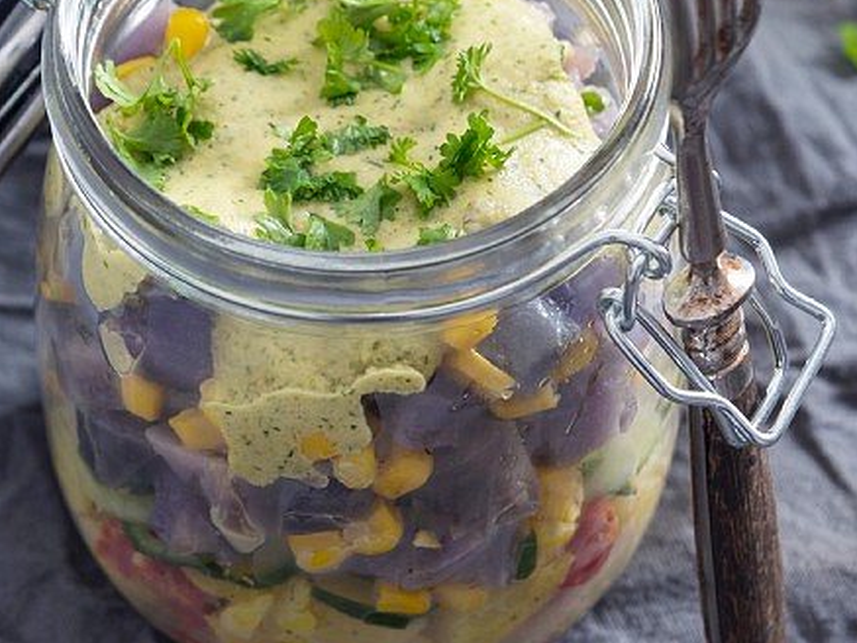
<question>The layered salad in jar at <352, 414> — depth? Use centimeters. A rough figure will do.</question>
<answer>54</answer>
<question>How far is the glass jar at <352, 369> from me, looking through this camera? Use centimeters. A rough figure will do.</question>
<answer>54</answer>
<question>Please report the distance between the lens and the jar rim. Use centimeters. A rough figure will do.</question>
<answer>52</answer>
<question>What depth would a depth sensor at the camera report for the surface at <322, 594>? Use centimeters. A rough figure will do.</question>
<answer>56</answer>
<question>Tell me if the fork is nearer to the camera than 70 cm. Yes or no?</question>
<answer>Yes.</answer>
